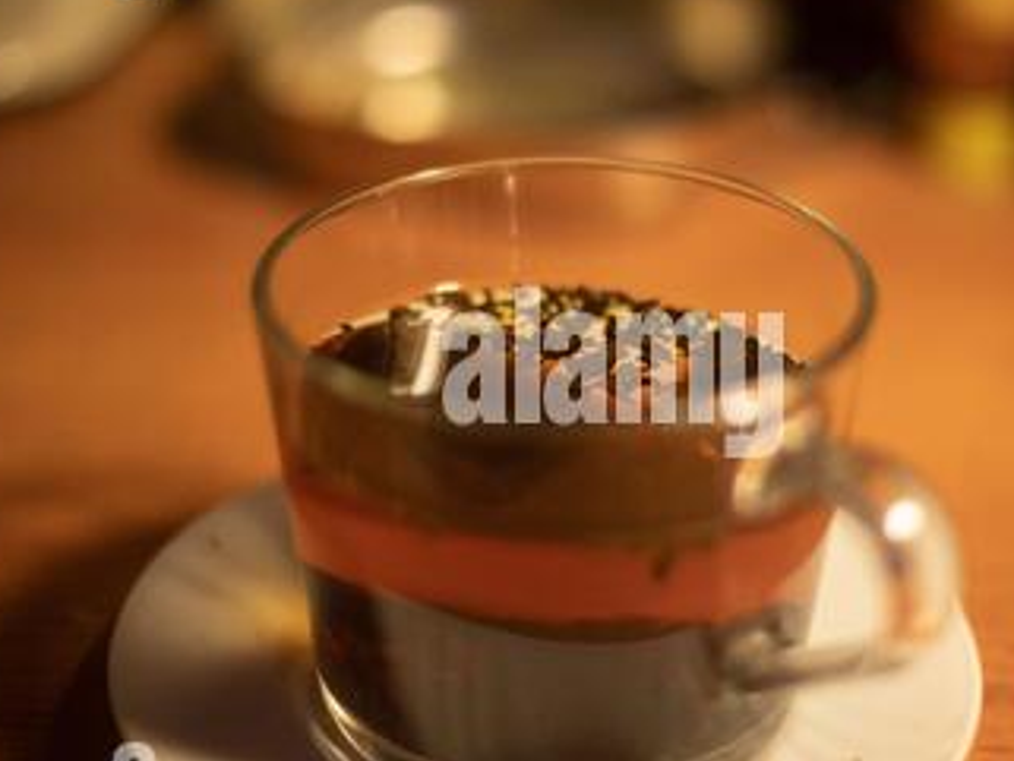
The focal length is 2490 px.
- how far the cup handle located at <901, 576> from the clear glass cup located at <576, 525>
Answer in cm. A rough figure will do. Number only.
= 5
